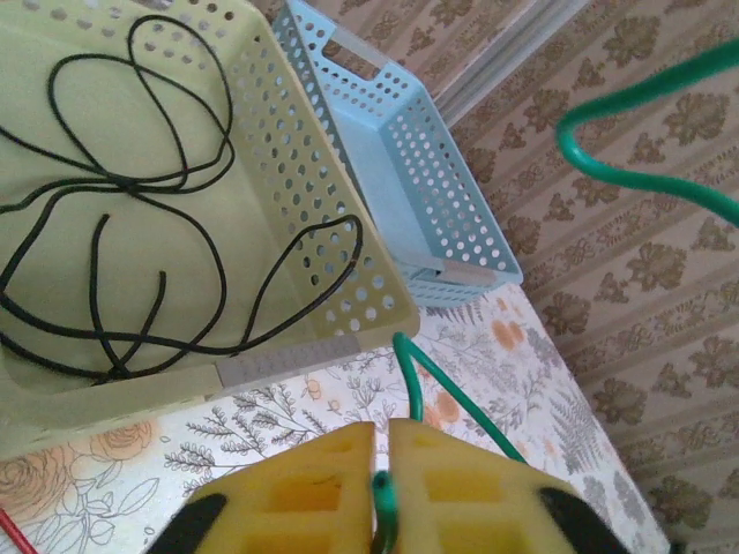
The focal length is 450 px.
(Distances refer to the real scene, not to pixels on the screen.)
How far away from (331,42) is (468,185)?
0.213m

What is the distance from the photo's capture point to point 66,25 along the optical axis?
0.281m

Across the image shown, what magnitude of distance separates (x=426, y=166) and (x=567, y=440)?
0.355 meters

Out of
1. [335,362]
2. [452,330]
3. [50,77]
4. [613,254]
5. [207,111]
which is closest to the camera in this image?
[335,362]

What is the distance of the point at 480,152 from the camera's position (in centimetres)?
75.9

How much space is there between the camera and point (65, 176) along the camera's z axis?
0.832ft

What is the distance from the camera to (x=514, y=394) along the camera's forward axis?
0.479 metres

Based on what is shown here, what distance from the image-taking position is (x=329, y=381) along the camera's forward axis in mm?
314

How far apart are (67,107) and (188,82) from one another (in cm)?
10.4

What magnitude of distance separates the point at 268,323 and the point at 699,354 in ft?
1.831

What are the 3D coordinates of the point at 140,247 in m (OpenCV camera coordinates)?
(-0.137, -0.018, 0.262)

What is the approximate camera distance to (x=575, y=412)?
0.562 metres

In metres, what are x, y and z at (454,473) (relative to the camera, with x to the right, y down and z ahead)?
(0.013, 0.031, 0.071)

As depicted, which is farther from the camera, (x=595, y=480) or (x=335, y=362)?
(x=595, y=480)

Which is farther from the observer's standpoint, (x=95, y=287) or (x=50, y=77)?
(x=50, y=77)

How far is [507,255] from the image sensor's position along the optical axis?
1.490 feet

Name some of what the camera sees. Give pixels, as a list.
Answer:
- black cable (128,185)
- green cable (449,384)

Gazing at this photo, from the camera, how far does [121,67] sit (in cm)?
32.5
